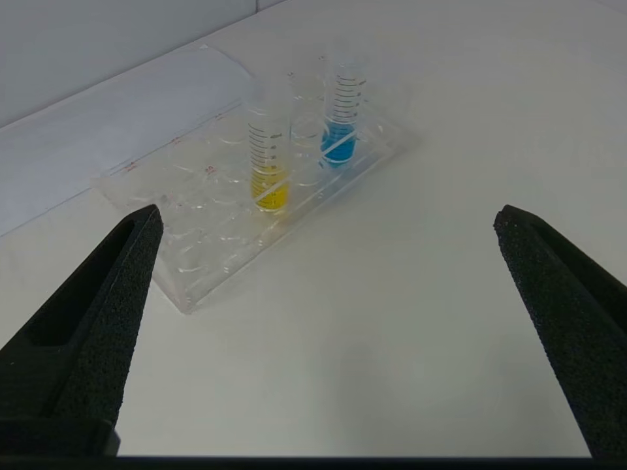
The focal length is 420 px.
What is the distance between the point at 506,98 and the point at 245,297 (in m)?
0.367

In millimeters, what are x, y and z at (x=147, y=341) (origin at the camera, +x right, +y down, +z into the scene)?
(-114, 73, 283)

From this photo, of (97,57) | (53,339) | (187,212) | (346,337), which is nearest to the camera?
(53,339)

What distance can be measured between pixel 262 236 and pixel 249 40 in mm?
268

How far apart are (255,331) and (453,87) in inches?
13.85

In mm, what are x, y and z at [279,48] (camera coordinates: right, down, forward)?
(-39, -213, 476)

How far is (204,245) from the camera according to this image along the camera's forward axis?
1.062ft

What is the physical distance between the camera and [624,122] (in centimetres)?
47.0

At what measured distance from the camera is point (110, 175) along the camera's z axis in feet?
1.148

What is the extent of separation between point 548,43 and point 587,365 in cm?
58.9

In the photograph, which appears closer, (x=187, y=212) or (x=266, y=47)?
(x=187, y=212)

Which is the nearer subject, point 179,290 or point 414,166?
point 179,290

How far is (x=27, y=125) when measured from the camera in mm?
366

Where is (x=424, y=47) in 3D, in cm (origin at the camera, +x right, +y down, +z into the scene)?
(13.3, -22.6, 51.0)

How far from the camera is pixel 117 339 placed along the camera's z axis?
0.086 meters

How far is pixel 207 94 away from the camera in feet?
1.368

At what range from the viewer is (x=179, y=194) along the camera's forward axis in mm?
346

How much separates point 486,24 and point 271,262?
45.2 cm

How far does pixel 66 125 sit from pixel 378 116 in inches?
11.76

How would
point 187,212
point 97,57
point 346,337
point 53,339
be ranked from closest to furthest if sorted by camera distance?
point 53,339, point 346,337, point 187,212, point 97,57

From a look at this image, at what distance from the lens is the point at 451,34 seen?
0.533m

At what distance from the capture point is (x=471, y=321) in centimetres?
31.9

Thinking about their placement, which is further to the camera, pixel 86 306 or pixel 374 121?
pixel 374 121
